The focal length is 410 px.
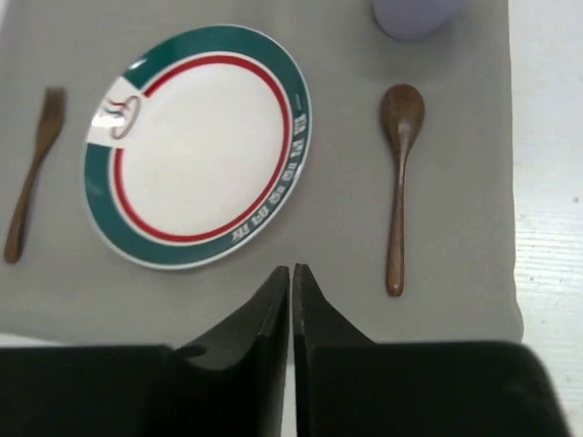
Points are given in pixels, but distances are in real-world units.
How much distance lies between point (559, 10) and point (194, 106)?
0.301m

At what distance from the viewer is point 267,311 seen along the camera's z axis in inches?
3.84

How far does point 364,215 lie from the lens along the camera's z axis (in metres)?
0.299

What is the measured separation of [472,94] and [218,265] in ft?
0.757

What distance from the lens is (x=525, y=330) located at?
0.849 ft

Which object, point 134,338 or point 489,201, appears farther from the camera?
point 134,338

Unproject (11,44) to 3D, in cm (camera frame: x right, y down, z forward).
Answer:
(-28.4, -17.7, 41.9)

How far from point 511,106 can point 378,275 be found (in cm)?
16.1

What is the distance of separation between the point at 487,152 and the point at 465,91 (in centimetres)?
5.0

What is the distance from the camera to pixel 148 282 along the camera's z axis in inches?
12.73

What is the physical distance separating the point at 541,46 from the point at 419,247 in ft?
0.607

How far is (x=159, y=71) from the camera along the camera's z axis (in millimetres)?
352

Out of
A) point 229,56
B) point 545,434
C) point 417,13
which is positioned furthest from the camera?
point 229,56

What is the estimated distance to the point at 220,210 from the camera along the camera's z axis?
30.8 centimetres

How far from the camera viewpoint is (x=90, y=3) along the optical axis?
1.335 feet

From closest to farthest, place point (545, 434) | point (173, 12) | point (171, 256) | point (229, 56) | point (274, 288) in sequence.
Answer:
point (545, 434) → point (274, 288) → point (171, 256) → point (229, 56) → point (173, 12)

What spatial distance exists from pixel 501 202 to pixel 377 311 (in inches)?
4.59

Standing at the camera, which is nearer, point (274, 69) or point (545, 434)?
point (545, 434)

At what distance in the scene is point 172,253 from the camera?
0.298 m

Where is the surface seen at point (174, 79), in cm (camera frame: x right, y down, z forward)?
(-10.0, -12.0, 35.1)

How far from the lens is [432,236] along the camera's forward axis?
0.932ft

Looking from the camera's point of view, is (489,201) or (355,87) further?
(355,87)

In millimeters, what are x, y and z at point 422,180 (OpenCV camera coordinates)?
(96, -28, 293)
